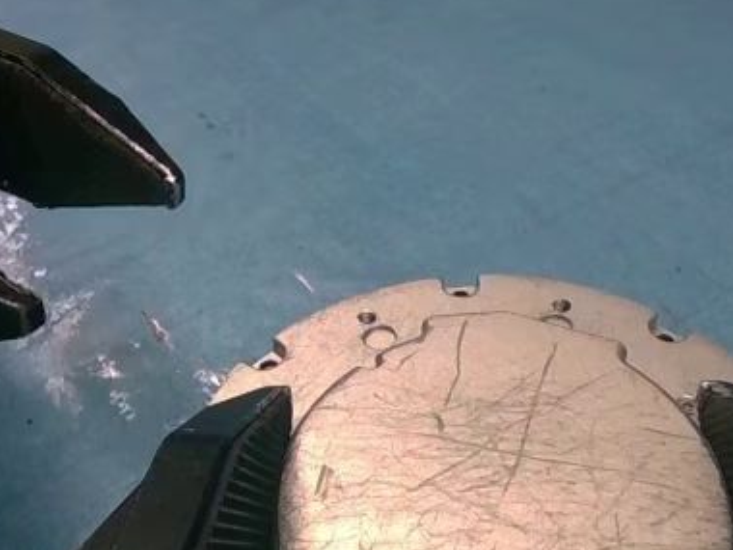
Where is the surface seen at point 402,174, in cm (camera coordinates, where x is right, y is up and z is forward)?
(1.1, 2.9, 22.3)

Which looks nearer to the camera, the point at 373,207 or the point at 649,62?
the point at 373,207

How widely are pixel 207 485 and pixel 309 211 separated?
0.142 meters

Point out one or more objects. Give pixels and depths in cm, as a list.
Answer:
- lid (506, 529): 8.5 cm

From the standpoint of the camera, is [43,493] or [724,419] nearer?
[724,419]

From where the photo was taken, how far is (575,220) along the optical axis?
203mm

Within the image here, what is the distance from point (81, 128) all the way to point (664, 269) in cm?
13.6

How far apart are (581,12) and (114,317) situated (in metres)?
0.209

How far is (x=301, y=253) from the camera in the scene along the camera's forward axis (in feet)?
0.654

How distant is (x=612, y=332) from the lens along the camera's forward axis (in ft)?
0.376

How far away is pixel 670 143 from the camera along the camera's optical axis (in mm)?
225

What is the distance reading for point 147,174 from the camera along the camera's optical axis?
12.7cm

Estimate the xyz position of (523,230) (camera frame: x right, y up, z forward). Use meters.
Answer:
(0.042, 0.012, 0.202)

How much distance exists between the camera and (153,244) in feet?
0.666

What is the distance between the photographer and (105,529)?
70 mm

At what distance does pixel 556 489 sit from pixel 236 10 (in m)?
0.263

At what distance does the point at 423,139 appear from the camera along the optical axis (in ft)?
0.771

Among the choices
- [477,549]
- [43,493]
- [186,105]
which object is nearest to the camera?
[477,549]
